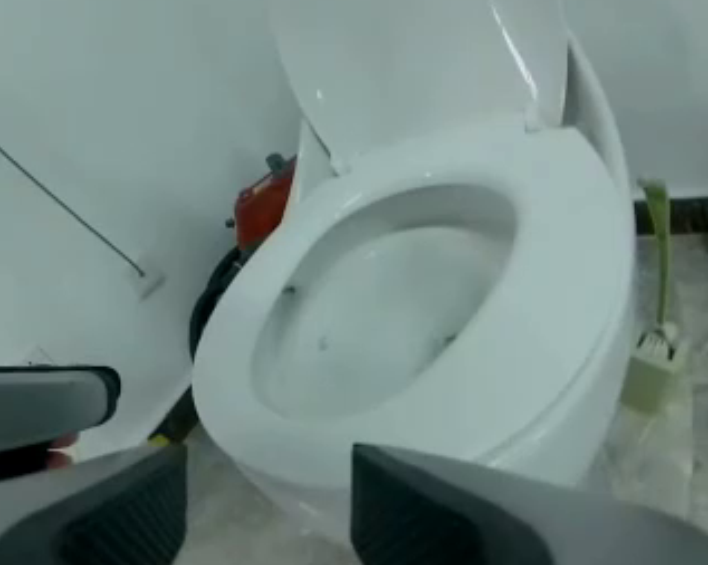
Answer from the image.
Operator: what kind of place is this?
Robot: it looks like a bathroom with white walls and a greyish floor.
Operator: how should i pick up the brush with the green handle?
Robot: grip it by the green handle
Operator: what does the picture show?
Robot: a gripper is reaching toward a white toilet with its lid up, with a green-handled brush in a holder on one side and something red with a black hose on the other.
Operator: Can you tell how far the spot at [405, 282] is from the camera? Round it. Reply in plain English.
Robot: 49 centimeters.
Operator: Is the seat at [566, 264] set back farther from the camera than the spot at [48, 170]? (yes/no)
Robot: No.
